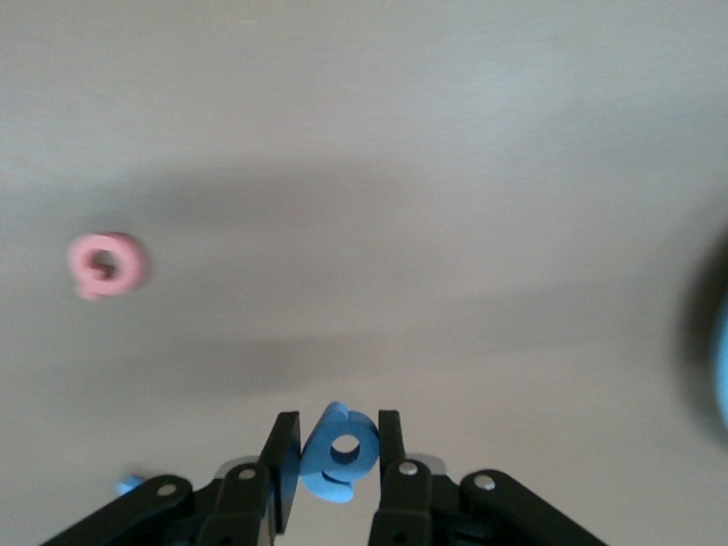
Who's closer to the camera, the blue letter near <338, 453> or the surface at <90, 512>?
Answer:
blue letter near <338, 453>
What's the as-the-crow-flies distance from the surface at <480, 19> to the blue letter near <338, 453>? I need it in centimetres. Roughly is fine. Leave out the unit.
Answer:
20
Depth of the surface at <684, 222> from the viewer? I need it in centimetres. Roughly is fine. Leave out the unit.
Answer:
23
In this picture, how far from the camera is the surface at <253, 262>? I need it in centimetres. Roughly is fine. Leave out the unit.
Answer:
24
